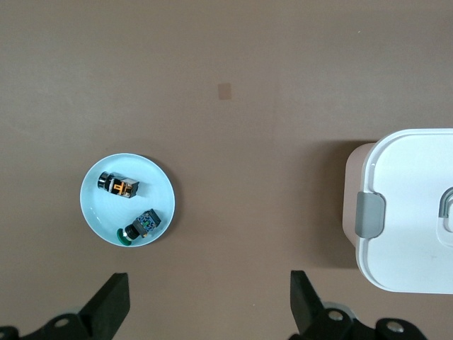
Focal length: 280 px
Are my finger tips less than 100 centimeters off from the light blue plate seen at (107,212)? Yes.
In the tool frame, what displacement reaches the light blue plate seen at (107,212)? 23.3 centimeters to the left, 5.0 centimeters down, 38.1 centimeters forward.
